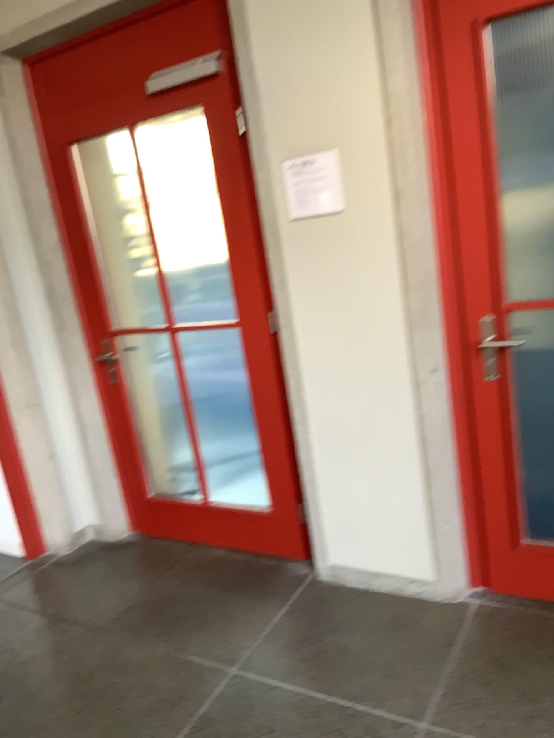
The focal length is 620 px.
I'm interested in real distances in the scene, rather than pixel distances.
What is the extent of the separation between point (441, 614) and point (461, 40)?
1.96 meters

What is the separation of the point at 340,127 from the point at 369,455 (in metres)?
1.20

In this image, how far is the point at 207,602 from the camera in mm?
2598

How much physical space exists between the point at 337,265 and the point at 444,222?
1.30 feet

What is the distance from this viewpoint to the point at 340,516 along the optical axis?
254 cm

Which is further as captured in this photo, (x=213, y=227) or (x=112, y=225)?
(x=112, y=225)

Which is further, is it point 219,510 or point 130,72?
point 219,510

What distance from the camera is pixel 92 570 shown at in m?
3.00

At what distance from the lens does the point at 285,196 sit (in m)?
2.27

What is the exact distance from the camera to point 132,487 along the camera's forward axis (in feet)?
10.6

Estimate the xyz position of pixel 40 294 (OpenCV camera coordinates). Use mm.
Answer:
(-1182, -362, 3092)

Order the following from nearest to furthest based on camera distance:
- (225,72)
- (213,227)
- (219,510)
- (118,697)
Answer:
(118,697), (225,72), (213,227), (219,510)

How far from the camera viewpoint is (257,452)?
2.78m

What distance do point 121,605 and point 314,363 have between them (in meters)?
1.35

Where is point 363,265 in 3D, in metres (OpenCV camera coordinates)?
(0.30, -0.36, 2.21)

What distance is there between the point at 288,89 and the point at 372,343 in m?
0.94

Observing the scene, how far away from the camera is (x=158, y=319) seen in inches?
127

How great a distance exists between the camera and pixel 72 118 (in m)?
2.76

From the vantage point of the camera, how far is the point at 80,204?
9.43ft

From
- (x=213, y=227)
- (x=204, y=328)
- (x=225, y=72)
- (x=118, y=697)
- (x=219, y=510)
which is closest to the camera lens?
(x=118, y=697)

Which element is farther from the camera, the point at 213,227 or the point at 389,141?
the point at 213,227

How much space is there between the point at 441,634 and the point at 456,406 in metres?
0.81

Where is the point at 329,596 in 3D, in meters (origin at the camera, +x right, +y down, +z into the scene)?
(0.21, 0.93, 2.52)
